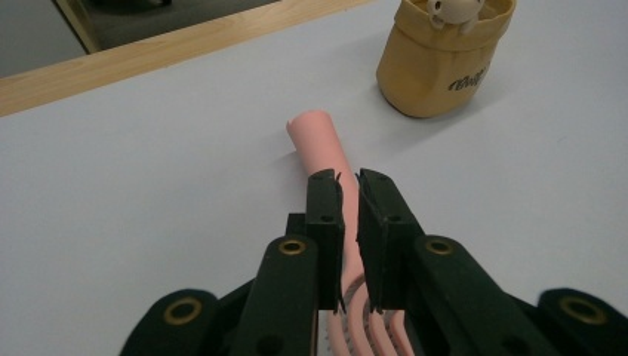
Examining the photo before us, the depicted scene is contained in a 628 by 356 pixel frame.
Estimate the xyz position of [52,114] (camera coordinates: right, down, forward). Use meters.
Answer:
(-0.213, -0.051, 0.259)

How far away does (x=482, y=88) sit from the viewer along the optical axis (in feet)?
0.925

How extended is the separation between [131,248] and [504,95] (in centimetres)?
30.8

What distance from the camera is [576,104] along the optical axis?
269 millimetres

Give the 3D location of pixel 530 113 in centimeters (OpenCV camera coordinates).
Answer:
(17.8, -5.3, 26.3)

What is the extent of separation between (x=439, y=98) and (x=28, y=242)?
286 millimetres

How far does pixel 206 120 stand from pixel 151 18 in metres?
1.598

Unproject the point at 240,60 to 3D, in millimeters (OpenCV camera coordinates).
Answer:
(-70, -112, 304)

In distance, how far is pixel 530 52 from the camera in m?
0.314

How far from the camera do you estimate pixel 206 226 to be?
0.660 feet

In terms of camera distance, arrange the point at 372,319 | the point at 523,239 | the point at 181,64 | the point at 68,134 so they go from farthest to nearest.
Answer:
1. the point at 181,64
2. the point at 68,134
3. the point at 523,239
4. the point at 372,319

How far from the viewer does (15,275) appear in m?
0.182

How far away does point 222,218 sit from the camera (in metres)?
0.204

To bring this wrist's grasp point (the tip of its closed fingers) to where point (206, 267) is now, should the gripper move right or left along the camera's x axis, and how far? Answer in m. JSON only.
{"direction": "left", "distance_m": 0.072}

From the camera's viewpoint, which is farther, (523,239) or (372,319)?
(523,239)

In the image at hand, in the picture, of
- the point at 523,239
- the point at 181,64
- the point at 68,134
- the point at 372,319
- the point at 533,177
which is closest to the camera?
the point at 372,319

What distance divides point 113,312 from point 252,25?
323 millimetres

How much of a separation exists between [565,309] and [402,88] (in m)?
0.209

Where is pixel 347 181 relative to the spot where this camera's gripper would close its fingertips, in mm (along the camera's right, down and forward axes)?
(10, -5, 77)

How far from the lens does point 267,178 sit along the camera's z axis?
0.731ft

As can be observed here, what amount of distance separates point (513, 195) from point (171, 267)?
8.78 inches

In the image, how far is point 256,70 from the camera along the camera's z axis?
11.59 inches

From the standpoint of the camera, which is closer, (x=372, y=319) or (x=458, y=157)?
(x=372, y=319)

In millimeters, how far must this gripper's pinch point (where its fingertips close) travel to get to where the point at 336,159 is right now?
83

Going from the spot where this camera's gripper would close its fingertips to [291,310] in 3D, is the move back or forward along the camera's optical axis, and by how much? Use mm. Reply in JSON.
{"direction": "back", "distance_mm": 59}

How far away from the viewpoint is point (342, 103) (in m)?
0.269

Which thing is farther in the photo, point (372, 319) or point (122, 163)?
point (122, 163)
